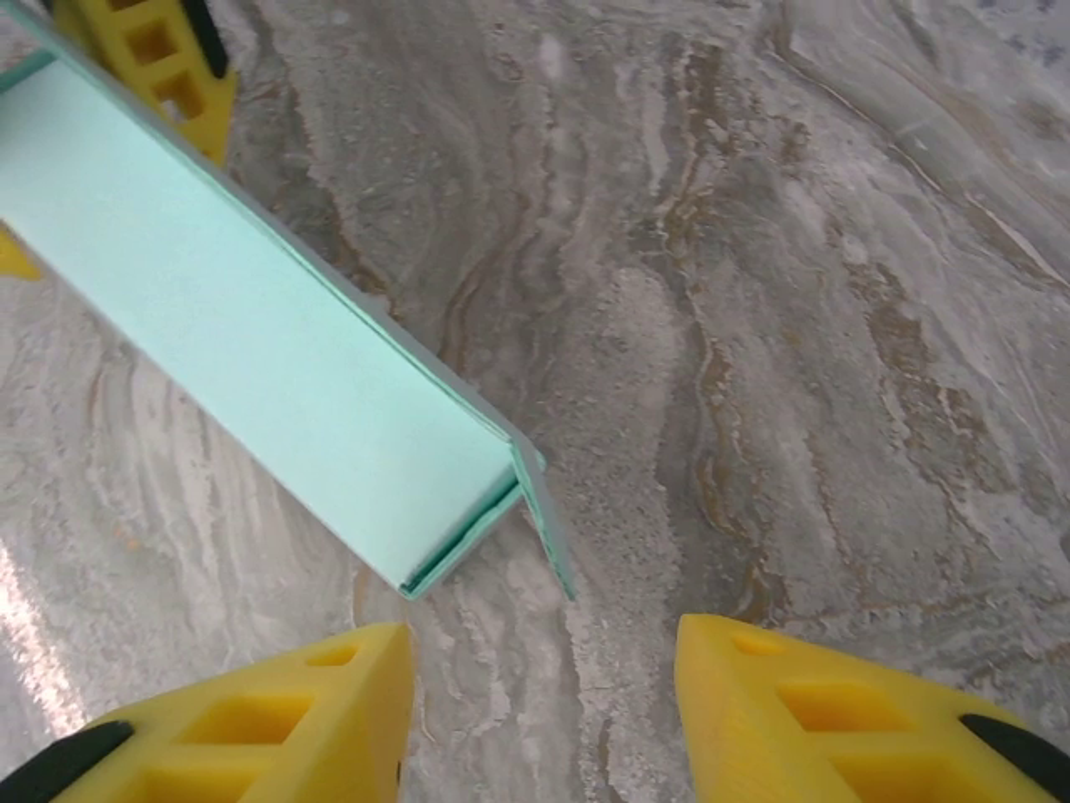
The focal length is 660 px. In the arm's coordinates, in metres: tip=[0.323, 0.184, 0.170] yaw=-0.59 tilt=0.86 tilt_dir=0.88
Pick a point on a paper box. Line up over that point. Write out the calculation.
Paper box: pixel (253, 320)
Where the gripper would land: (490, 673)
Offset right in the picture ≈ -0.056 m
Offset up in the picture ≈ 0.066 m
Picture right, in the arm's axes = (cos(yaw), sin(yaw)) = (cos(-0.59), sin(-0.59)) = (0.831, -0.556)
Picture up, in the arm's axes = (-sin(yaw), cos(yaw)) = (0.556, 0.831)
Move = offset right × picture right + offset up × picture up = -0.056 × (0.831, -0.556) + 0.066 × (0.556, 0.831) = (-0.010, 0.086) m
Target = tip + move = (0.323, 0.184) + (-0.010, 0.086) = (0.313, 0.270) m
Length of the move = √((-0.010)² + 0.086²) = 0.087 m
Lined up to begin with (within 0.02 m)? 0.087 ≥ 0.02, so no
